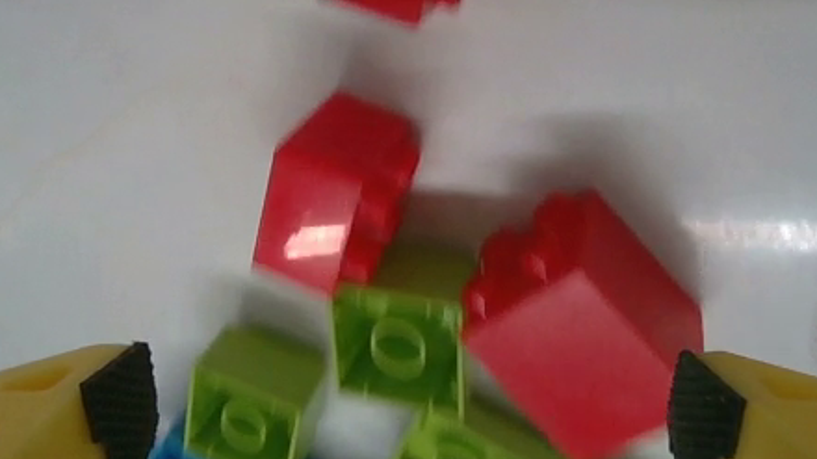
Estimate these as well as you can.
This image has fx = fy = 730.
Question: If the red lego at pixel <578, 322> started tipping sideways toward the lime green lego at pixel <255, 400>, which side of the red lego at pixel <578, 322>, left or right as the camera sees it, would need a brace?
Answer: left

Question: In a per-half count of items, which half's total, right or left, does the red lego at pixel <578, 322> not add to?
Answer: left

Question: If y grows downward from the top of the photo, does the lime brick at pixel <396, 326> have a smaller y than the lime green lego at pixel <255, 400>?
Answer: yes

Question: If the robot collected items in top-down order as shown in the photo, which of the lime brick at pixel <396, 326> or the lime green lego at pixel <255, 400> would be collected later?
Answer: the lime green lego

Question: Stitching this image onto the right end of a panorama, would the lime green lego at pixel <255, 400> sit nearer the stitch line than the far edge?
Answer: yes

